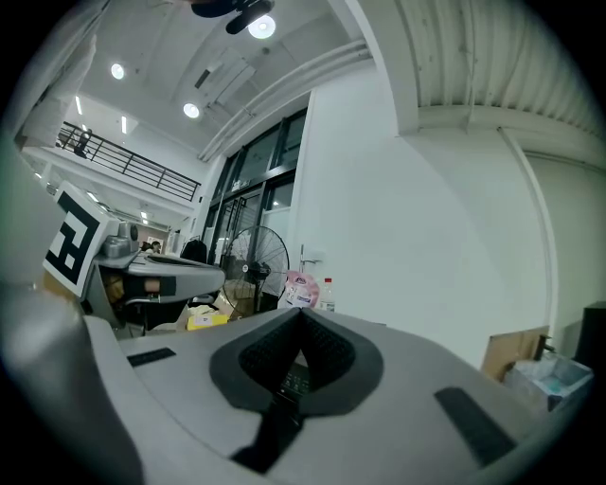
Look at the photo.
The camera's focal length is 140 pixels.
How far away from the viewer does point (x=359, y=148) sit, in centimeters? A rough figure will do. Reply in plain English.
118 cm or so.
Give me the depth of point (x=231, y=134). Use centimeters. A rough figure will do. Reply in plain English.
It's 327 cm away.
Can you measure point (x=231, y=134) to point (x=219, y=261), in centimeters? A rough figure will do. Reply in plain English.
roughly 353 cm
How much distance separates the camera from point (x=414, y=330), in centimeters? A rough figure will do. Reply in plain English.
It's 69 cm away.
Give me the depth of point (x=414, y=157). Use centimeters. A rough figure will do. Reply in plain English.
About 88 cm from the camera.
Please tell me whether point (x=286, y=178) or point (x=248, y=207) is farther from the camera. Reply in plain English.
That's point (x=248, y=207).
